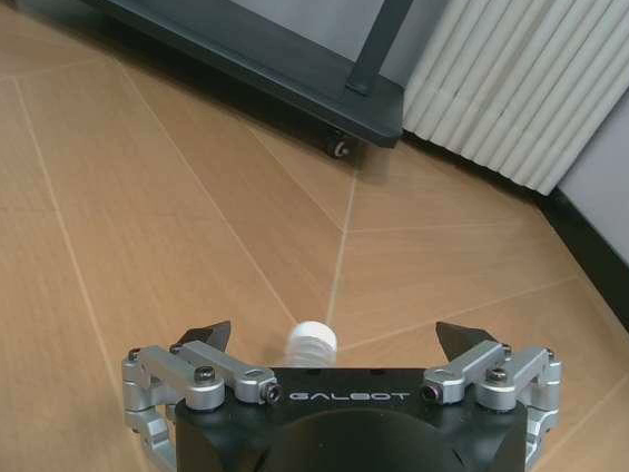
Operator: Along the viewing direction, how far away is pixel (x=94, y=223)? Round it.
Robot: 34 cm
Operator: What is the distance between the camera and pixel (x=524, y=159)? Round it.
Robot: 89 cm
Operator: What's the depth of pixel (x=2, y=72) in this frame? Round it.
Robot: 47 cm
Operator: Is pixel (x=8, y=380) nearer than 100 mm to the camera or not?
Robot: No
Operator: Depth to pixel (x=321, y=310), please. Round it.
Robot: 37 cm
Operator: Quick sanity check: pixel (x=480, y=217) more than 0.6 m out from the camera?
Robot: Yes
